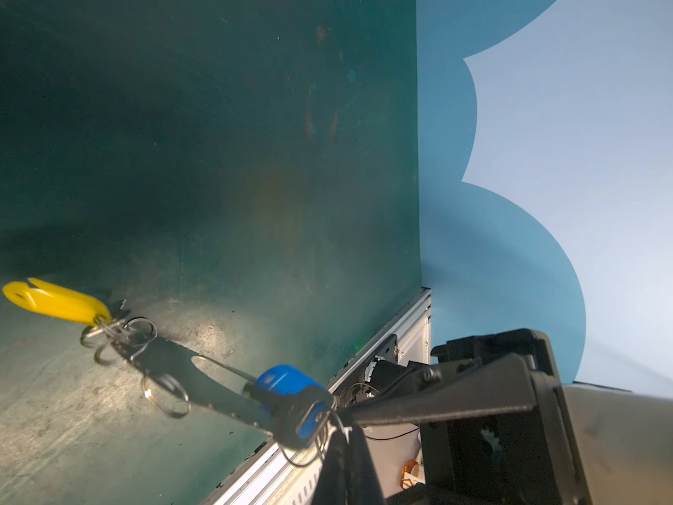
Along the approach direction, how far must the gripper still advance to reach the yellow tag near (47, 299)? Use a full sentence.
Counting only the direction the gripper points, the yellow tag near (47, 299) is ahead of the jaw tips by 89 mm.
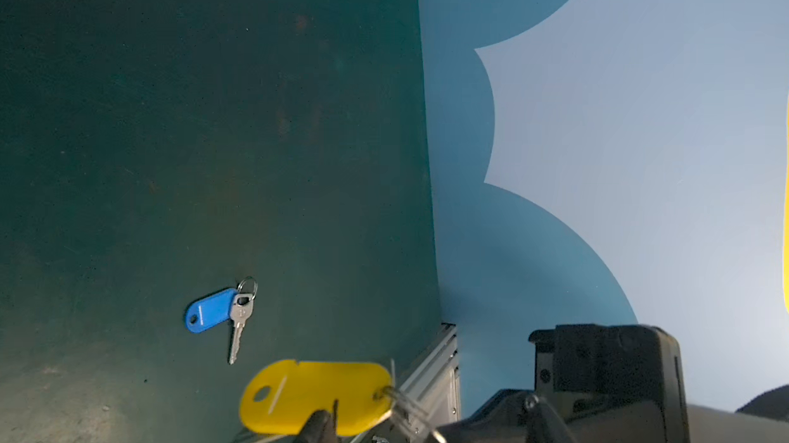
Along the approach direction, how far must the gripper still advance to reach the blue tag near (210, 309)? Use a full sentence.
Counting only the direction the gripper points, the blue tag near (210, 309) is ahead of the jaw tips by 194 mm.
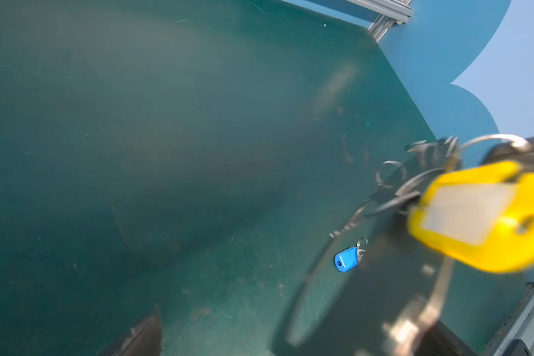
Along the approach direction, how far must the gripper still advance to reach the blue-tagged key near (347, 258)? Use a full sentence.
Counting only the direction the gripper points, the blue-tagged key near (347, 258) is ahead of the jaw tips by 191 mm.
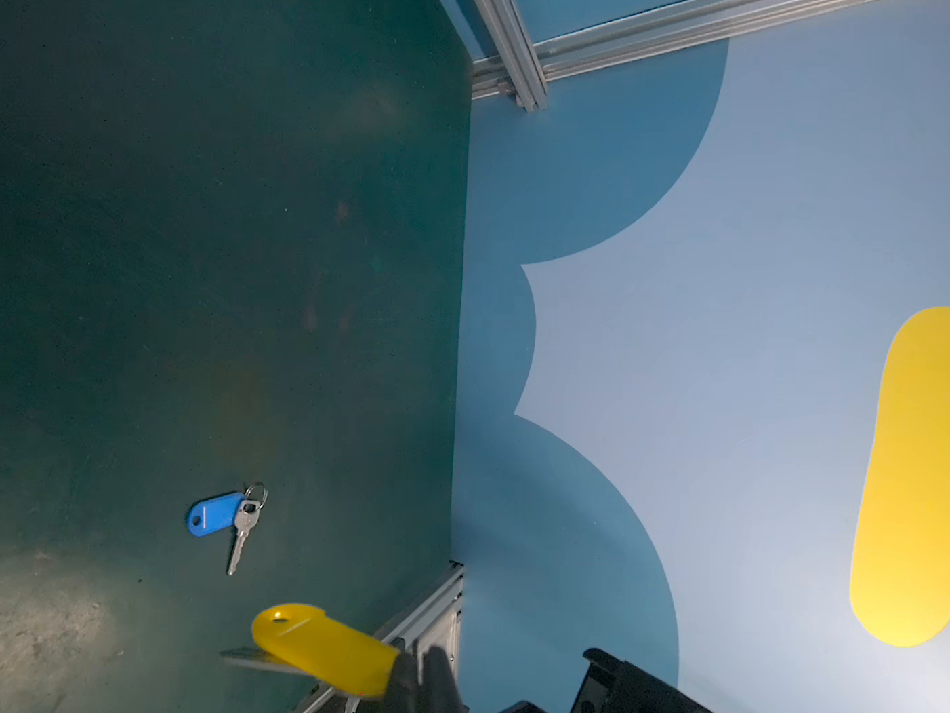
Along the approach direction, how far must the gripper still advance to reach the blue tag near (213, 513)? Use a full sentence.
Counting only the direction the gripper points, the blue tag near (213, 513) is ahead of the jaw tips by 195 mm.
